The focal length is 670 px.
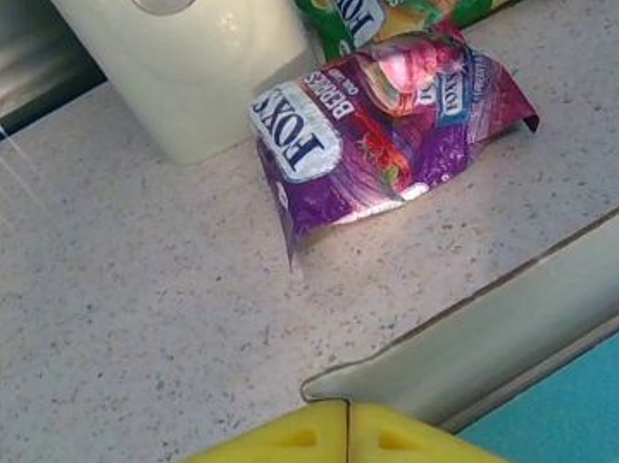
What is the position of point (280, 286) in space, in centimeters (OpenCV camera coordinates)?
(-1.4, 2.7, 33.4)

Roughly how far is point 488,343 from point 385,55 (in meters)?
0.283

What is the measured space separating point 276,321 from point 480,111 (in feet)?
0.465

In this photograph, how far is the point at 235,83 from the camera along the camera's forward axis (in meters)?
0.405

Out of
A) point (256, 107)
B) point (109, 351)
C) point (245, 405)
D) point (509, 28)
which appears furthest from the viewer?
point (509, 28)

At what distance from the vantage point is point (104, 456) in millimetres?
304

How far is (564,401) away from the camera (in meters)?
0.099

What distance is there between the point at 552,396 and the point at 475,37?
0.359 meters

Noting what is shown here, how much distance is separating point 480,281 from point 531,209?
0.150ft

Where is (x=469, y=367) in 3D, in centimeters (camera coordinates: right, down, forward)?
(2.2, 1.8, 9.0)

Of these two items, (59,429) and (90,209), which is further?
(90,209)

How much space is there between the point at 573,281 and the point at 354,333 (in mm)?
213

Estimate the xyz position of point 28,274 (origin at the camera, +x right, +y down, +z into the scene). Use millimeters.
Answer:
(-174, 26, 426)

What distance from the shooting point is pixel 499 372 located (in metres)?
0.094

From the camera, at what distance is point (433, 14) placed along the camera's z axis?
0.415m

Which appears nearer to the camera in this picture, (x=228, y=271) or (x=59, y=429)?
(x=59, y=429)

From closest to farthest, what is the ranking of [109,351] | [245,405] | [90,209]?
[245,405] < [109,351] < [90,209]

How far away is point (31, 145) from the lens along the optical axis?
0.552 meters

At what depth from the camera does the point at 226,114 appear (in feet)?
1.368

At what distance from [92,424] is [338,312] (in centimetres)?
12.6

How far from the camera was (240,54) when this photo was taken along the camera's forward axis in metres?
0.395

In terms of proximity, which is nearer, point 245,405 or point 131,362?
point 245,405

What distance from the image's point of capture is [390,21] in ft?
1.402
